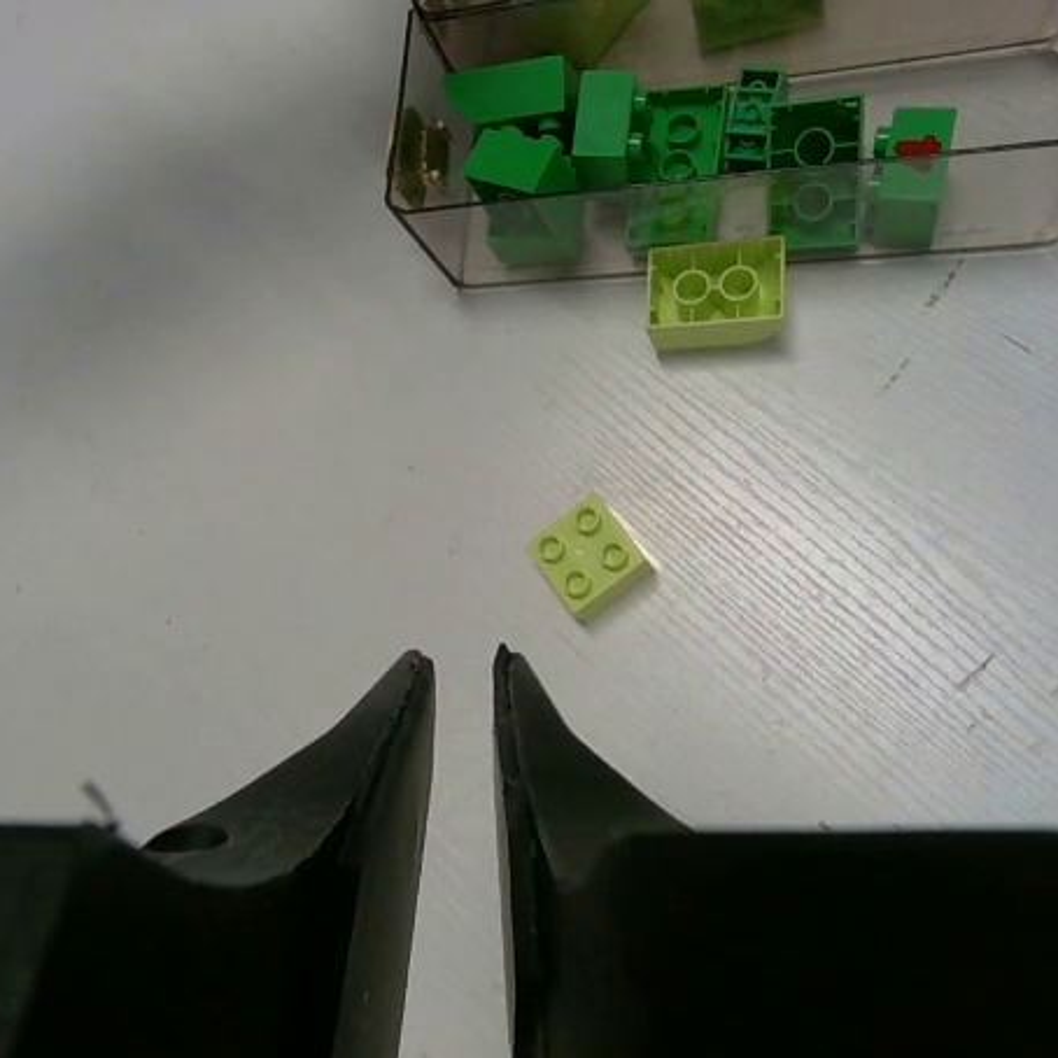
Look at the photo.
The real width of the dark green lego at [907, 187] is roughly 0.022 m.
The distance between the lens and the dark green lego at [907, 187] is 0.282 m.
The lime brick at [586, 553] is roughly 0.031 m across.
